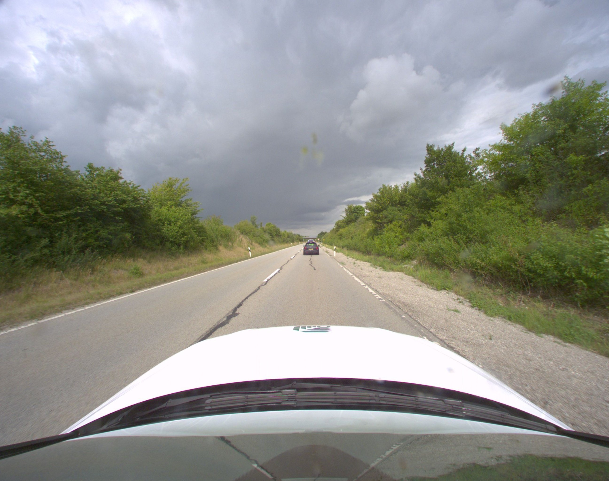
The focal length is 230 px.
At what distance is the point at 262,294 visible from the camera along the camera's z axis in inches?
255

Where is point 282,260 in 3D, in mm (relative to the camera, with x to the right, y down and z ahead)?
(-2127, 1697, 18225)

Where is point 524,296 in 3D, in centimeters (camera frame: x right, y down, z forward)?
(546, 144, 576)

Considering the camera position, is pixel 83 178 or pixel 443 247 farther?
pixel 83 178

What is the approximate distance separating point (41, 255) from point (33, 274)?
0.69 meters

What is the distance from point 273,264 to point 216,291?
27.2ft

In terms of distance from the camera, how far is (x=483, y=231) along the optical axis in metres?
8.73

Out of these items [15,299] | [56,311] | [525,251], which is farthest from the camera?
[15,299]

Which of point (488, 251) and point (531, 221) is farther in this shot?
point (531, 221)

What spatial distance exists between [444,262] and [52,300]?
14.4m

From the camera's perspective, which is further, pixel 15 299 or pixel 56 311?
pixel 15 299

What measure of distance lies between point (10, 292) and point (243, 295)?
725cm

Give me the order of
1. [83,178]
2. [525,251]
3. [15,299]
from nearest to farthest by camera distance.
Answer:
[525,251], [15,299], [83,178]

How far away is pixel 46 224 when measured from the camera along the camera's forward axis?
29.0 feet

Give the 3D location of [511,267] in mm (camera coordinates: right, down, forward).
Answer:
(5546, 752, 6220)

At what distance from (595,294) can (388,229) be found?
15.4 m

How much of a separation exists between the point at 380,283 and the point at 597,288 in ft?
16.4

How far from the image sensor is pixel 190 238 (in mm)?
19380

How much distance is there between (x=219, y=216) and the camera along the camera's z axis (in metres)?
34.9

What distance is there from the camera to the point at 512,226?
7746 millimetres

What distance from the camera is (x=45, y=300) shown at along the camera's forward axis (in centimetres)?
709

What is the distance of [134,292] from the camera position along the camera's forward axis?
7.34m

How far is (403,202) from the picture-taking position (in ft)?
75.7
